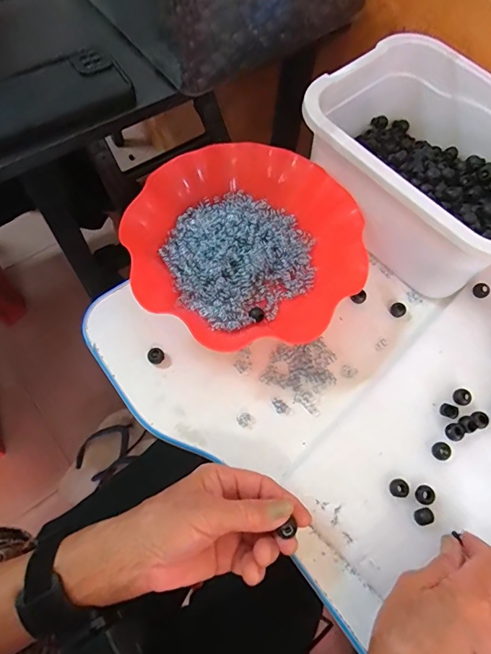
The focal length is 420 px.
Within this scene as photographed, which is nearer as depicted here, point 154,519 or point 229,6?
point 154,519

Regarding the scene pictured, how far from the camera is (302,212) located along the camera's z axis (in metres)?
0.457

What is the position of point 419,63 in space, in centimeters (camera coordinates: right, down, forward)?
(18.0, -27.2, 43.6)

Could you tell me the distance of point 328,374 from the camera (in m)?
0.412

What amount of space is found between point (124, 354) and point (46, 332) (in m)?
0.796

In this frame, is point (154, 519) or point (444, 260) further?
point (444, 260)

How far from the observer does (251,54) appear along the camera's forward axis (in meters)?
0.427

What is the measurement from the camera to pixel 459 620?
0.884ft

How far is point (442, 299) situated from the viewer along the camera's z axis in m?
0.456

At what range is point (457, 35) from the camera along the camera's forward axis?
0.449m

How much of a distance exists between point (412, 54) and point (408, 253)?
0.201m

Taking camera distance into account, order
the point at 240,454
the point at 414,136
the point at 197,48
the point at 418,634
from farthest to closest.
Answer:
1. the point at 414,136
2. the point at 197,48
3. the point at 240,454
4. the point at 418,634

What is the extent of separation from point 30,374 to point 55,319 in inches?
5.99

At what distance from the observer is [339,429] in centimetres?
38.9

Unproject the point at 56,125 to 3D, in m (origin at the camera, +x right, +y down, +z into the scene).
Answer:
(-0.171, -0.183, 0.383)

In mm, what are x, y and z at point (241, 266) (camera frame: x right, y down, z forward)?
(-4, -63, 437)

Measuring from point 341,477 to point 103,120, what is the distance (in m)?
0.395

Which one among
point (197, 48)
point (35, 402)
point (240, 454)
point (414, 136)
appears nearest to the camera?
point (240, 454)

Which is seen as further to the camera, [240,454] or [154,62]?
[154,62]

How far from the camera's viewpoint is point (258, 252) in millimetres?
443

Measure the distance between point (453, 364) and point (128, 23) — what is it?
0.496m

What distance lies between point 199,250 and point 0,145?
19.8 cm

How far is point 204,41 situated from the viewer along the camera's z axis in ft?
1.373
